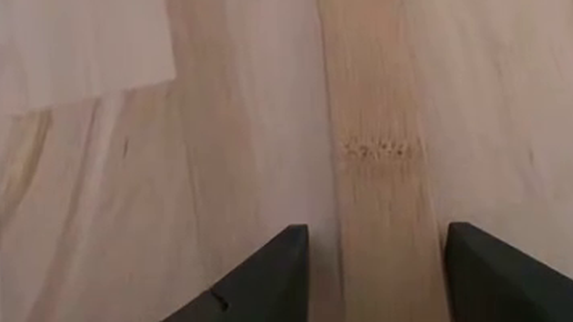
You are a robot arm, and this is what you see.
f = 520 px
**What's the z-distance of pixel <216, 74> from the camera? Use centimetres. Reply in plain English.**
Around 12.2 centimetres.

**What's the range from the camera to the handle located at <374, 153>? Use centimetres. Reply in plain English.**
11.0 centimetres or so.

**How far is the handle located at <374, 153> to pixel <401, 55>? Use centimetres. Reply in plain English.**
My estimate is 2.3 centimetres.

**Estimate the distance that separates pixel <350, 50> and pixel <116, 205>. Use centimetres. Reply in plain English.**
It comes to 6.2 centimetres.

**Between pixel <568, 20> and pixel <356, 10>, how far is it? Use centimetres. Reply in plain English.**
Best guess: 4.8 centimetres.

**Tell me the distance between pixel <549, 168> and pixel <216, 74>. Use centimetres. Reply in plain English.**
It comes to 7.6 centimetres.

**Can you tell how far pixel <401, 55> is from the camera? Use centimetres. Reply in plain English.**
Approximately 11.3 centimetres.

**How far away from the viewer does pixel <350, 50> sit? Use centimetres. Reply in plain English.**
Somewhere near 11.6 centimetres.

